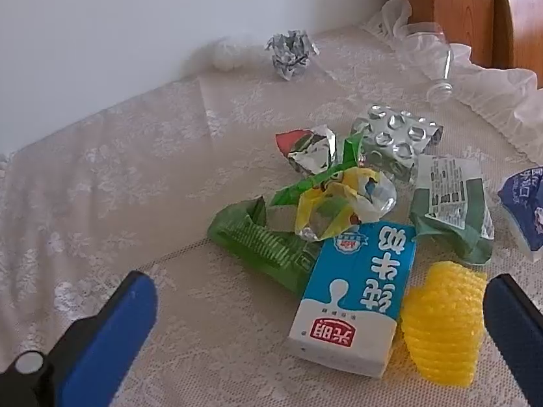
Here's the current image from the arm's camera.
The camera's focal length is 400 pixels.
**How much jaw opening does the crumpled foil ball @ <291, 54> require?**
about 5.7 cm

**Could you tell me how far apart the blue-and-white milk carton @ <356, 301> and the foil blister pack @ <395, 135> really are?**
about 17.0 cm

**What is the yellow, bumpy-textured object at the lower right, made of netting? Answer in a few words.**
A yellow foam net sleeve

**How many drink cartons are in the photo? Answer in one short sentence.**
There is one drink carton.

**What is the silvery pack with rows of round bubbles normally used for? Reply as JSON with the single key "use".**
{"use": "holding and protecting individual pills or tablets"}

